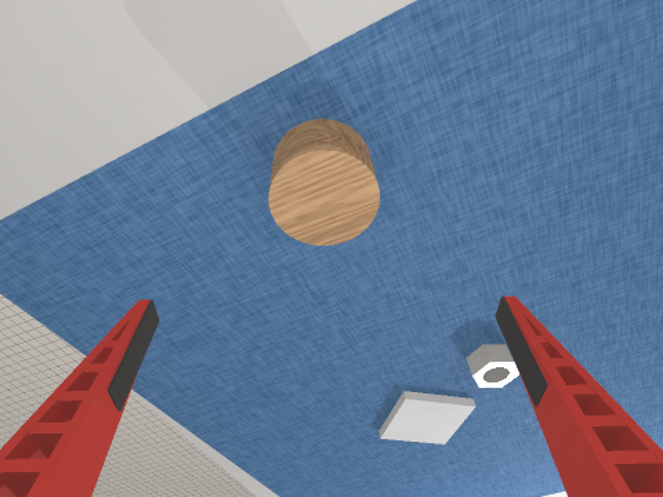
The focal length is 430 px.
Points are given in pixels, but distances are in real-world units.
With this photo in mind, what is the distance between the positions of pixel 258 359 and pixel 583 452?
268 mm

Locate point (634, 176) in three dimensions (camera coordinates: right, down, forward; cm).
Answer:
(17.3, -4.1, 24.2)

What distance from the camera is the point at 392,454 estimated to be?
17.00 inches

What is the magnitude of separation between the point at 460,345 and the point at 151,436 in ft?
6.522

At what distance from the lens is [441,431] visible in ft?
1.288

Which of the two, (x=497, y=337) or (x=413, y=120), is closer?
(x=413, y=120)

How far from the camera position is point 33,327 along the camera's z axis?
1452mm

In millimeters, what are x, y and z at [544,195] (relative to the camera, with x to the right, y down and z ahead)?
(124, -31, 247)

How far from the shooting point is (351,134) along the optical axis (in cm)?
20.8

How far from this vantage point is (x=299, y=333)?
0.311 meters

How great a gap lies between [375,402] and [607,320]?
0.636 feet

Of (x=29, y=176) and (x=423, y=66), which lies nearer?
(x=423, y=66)

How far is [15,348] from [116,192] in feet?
5.480

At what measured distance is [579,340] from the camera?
332 mm

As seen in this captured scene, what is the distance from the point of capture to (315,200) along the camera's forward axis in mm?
200

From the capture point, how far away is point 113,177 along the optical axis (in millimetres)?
227
